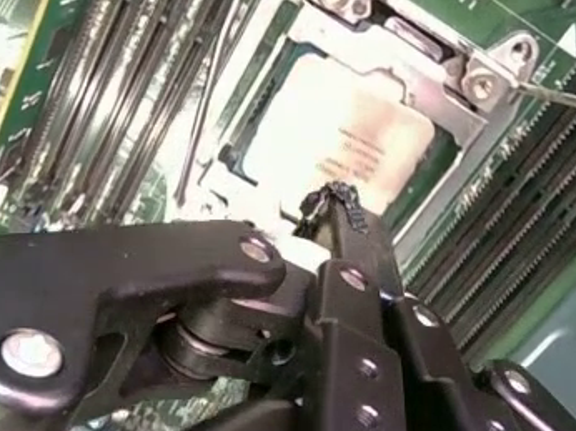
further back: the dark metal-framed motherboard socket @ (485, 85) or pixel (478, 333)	pixel (478, 333)
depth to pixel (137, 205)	203mm
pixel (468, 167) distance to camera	194mm
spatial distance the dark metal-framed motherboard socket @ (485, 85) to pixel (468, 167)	24mm
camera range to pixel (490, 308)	214mm
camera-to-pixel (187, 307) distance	108mm
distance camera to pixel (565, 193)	196mm
